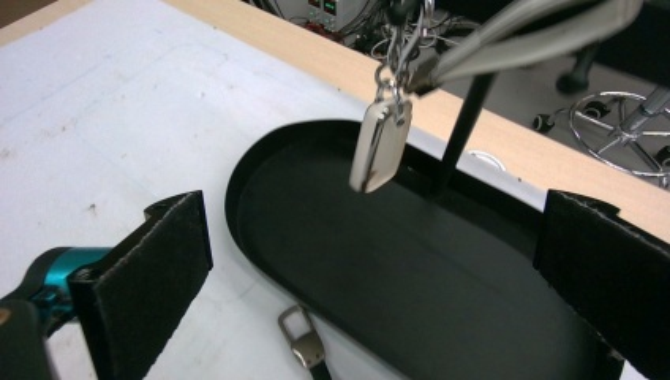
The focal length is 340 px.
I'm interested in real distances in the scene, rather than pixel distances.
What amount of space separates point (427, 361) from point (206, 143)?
0.271 metres

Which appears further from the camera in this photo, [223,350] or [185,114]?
[185,114]

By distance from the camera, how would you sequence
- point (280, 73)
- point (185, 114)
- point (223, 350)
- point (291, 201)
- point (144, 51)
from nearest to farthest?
point (223, 350) < point (291, 201) < point (185, 114) < point (280, 73) < point (144, 51)

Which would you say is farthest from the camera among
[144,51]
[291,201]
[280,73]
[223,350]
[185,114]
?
[144,51]

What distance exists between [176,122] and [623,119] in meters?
1.201

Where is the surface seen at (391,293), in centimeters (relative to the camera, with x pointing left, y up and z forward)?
(-4.2, -7.7, 25.5)

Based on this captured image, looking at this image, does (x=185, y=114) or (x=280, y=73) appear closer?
(x=185, y=114)

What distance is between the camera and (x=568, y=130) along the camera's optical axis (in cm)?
113.1

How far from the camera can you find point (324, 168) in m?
0.317

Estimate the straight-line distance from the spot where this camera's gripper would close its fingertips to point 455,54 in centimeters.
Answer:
8.6

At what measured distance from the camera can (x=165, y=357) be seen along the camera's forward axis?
237mm

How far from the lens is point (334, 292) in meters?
0.257

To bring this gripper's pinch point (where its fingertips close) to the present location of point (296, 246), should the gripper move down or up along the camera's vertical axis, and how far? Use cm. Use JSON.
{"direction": "down", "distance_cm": 3.9}

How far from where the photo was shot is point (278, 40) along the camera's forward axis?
1.485 ft

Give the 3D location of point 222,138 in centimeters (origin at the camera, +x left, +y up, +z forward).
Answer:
(11.2, 5.1, 34.1)

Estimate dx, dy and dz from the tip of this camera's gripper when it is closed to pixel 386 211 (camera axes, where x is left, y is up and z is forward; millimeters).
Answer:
(-35, -12, 179)

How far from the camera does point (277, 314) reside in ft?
0.823

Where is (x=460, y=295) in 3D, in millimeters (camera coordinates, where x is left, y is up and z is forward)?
(-93, -78, 253)

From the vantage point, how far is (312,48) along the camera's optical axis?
44.2 cm

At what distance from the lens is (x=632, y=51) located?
123 millimetres

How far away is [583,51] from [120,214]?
332 mm

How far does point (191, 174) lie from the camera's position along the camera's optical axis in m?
0.318

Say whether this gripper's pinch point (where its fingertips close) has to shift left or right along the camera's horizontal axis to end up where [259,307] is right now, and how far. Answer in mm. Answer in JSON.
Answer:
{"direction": "left", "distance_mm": 64}

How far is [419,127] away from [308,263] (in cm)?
19.0

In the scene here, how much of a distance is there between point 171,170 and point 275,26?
26.4 centimetres

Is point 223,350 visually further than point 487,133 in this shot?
No

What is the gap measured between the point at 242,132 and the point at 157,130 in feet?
0.287
